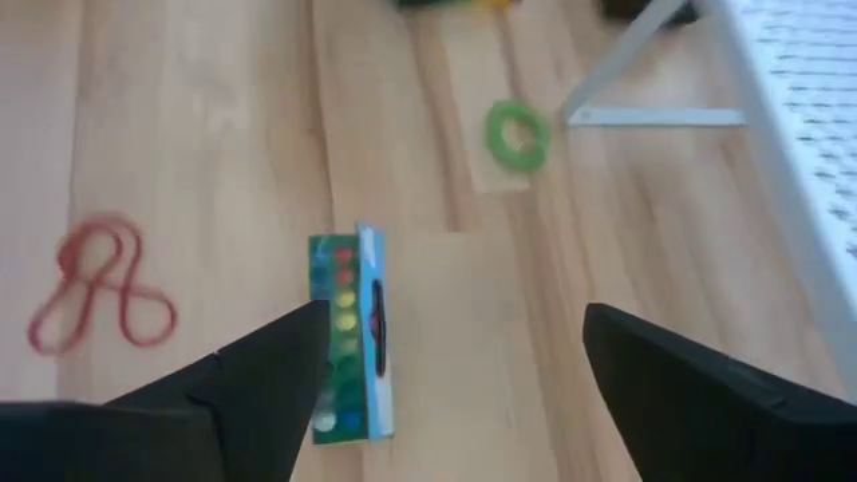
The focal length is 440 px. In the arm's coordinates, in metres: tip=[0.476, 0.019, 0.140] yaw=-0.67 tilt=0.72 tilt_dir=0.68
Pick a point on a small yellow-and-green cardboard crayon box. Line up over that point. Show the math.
Small yellow-and-green cardboard crayon box: at (351, 336)
Going straight down, the gripper lands at: (392, 362)
Gap right in the picture ~ -0.026 m
Gap up in the picture ~ 0.001 m
Picture right, in the arm's axes = (cos(yaw), sin(yaw)) = (cos(-0.67), sin(-0.67)) = (0.784, -0.621)
Picture up, in the arm's axes = (-sin(yaw), cos(yaw)) = (0.621, 0.784)
Move = gap right * picture right + gap up * picture up = -0.026 * (0.784, -0.621) + 0.001 * (0.621, 0.784) = (-0.020, 0.017) m
Goal = tip + move = (0.476, 0.019) + (-0.020, 0.017) = (0.456, 0.036) m
Distance to move = sqrt((-0.020)**2 + 0.017**2) = 0.026 m
Already lined up (within 0.02 m)? 0.026 >= 0.02, so no
